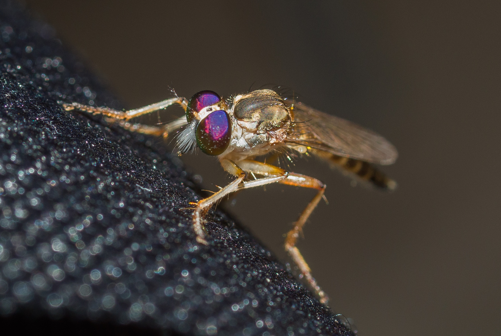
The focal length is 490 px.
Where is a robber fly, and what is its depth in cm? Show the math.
Location: (263, 137)
Opposite edges: (62, 104), (395, 184)
Span in pixels = √((395 − 62)² + (184 − 104)²) = 342 px
Actual span ≈ 1.1 cm
Depth = focal length × actual span ÷ span in pixels = 490 × 1.1 ÷ 342 = 1.6 cm
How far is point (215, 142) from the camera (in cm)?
1.4
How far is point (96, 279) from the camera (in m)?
0.008
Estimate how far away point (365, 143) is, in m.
0.019
